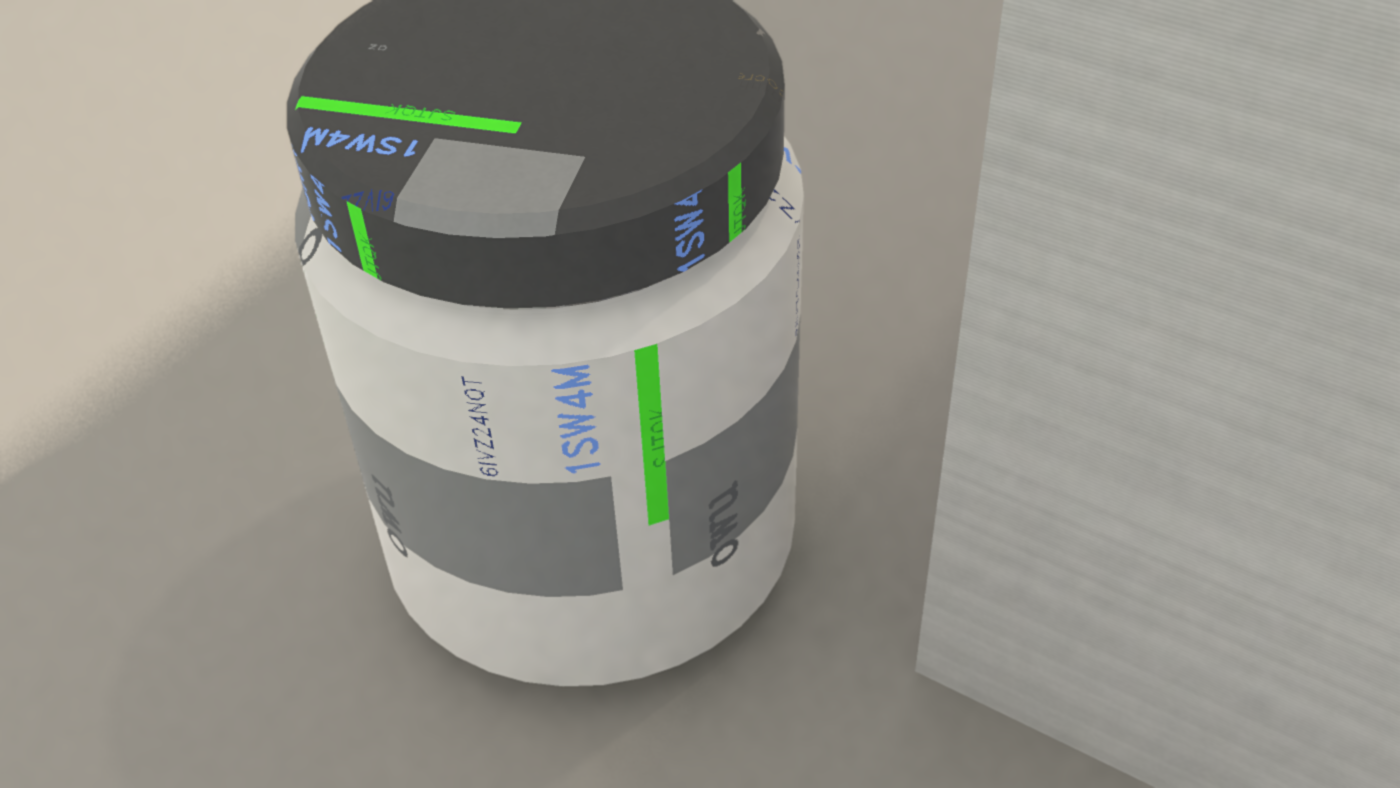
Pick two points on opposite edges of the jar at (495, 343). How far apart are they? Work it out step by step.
Real size: about 6.7 cm
Edges: (324, 343), (799, 343)
Size in pixels = 799 - 324 = 475 px
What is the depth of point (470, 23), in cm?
20.2
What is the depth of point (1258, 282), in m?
0.157
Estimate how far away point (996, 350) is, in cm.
18.4
